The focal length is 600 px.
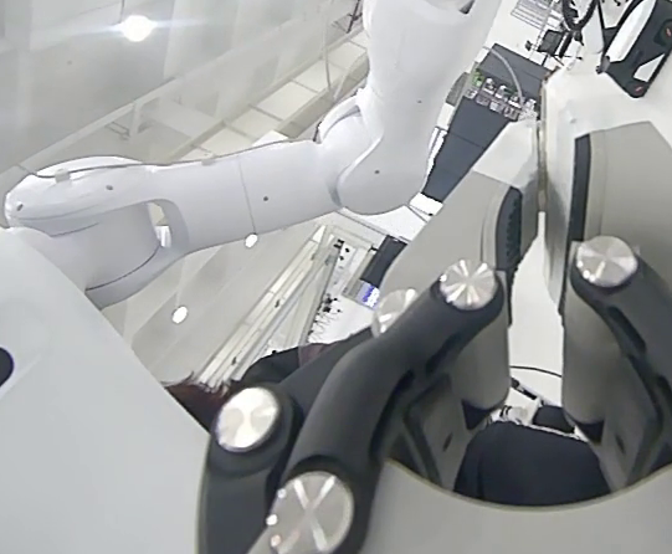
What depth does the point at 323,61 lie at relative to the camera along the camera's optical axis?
6.245 meters

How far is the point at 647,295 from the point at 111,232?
593 millimetres

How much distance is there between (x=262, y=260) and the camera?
17.834 ft

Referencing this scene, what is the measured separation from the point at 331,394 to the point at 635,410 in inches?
1.57

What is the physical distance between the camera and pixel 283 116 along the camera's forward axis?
240.24 inches

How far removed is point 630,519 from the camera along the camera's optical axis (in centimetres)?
6.2

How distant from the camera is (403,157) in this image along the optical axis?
1.862 ft

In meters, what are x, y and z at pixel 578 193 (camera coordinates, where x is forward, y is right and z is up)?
(0.095, 0.041, 0.013)

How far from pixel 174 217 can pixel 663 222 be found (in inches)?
22.10

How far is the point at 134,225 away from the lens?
2.031 ft

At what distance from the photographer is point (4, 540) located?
0.415m

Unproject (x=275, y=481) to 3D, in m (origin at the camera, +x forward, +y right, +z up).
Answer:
(0.079, -0.006, -0.023)

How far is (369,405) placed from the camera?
0.077 m

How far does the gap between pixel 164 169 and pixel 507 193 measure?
543 millimetres

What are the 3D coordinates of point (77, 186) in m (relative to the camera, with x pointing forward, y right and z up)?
(0.604, -0.227, 0.082)

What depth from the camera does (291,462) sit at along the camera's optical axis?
0.248ft
